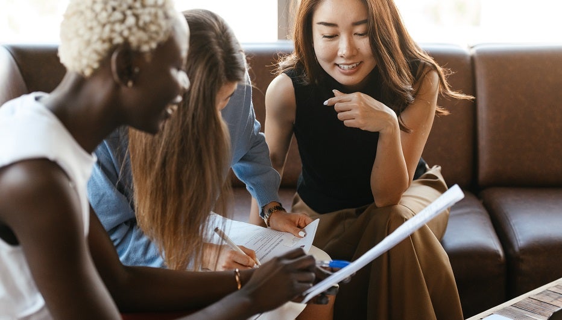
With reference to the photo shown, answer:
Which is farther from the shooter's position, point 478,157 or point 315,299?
point 478,157

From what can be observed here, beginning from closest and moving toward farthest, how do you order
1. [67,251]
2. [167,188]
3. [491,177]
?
1. [67,251]
2. [167,188]
3. [491,177]

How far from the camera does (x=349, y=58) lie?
1880 mm

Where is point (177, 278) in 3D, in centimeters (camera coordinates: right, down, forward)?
(-21, 23, 125)

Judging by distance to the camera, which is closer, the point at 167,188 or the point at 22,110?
the point at 22,110

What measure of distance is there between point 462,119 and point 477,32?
703 mm

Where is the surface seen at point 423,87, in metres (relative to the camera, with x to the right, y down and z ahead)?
(0.45, -0.23, 1.98)

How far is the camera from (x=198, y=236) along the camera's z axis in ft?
4.32

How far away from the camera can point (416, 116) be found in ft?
6.45

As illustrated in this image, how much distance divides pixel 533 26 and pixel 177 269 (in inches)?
92.2

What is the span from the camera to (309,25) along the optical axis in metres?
1.98

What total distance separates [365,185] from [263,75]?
29.8 inches

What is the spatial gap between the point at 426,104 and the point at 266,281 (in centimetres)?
112

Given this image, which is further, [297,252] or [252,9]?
[252,9]

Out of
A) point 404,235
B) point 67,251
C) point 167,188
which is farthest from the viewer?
point 167,188

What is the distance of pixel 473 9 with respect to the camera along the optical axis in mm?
2979

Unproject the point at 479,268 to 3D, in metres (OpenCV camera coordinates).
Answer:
(0.63, 0.34, 2.01)

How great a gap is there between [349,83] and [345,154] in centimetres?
23

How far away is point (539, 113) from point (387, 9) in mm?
956

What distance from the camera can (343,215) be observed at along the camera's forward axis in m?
1.93

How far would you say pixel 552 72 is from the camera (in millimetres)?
2498

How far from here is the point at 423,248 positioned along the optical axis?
175 cm

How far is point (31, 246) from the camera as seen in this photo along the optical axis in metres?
0.83
